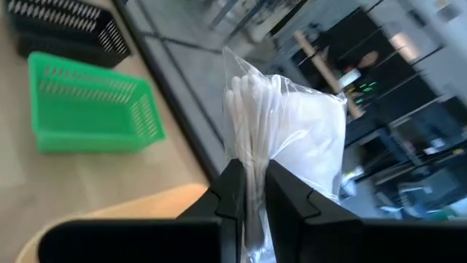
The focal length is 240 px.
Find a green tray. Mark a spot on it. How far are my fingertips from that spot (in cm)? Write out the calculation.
Where the fingertips would meet: pixel (255, 171), depth ≈ 10.9 cm
Green tray: pixel (95, 110), depth ≈ 35.4 cm
Ahead = object depth - fingertip depth = 35.4 - 10.9 = 24.5 cm
Right of the fingertips ≈ -21.7 cm
Down from the fingertips ≈ -4.9 cm
Total distance = sqrt(ahead^2 + right^2 + down^2) = sqrt(24.5^2 + (-21.7)^2 + (-4.9)^2) = 33.1 cm
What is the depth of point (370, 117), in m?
2.965
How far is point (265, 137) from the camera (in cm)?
10.7
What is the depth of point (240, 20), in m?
3.812
